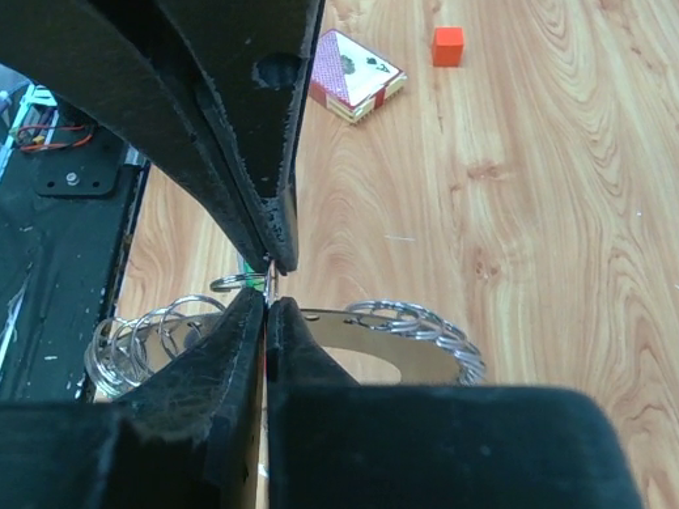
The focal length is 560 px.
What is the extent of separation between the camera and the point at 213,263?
1.411 ft

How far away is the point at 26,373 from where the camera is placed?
1.259ft

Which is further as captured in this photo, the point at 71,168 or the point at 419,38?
the point at 419,38

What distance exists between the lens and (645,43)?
548 mm

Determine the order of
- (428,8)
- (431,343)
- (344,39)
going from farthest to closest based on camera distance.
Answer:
1. (428,8)
2. (344,39)
3. (431,343)

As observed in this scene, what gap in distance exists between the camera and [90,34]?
6.9cm

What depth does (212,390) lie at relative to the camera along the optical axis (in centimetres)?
8.4

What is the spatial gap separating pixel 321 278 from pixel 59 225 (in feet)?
0.721

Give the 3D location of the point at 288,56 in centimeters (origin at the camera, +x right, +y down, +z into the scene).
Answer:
(-0.8, -3.0, 8.4)

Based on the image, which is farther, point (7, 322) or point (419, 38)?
point (419, 38)

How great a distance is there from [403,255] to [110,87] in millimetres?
361

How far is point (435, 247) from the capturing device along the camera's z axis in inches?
17.22

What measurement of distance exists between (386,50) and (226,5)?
1.670ft

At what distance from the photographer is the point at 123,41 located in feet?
0.238

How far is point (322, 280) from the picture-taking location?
423 millimetres

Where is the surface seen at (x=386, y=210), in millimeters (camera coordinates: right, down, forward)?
(37, -36, 454)

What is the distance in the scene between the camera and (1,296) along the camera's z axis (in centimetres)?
40.9

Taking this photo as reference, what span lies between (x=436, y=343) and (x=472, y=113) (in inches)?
15.08

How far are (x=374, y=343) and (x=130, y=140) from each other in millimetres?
94

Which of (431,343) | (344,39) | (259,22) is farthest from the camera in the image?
(344,39)

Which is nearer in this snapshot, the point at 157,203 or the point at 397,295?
the point at 397,295

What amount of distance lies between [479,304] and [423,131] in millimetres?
166

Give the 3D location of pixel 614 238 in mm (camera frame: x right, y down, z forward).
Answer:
(207, -12, 443)
